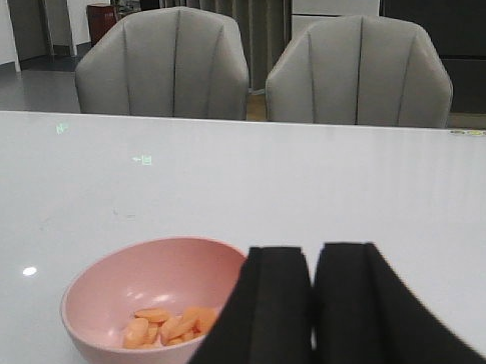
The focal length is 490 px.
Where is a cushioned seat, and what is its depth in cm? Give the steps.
Pixel: (166, 63)
Endpoints: (84, 58), (246, 64)
Apparent size = sqrt((246 - 84)^2 + (64 - 58)^2) = 162 px
Actual size: about 43.9 cm
Depth = focal length * actual size / apparent size = 490 * 43.9 / 162 = 132.8 cm
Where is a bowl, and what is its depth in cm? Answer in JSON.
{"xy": [173, 274], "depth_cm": 41.5}
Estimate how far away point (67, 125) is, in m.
0.90
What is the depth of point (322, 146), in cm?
81.3
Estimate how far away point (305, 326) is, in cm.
8.6
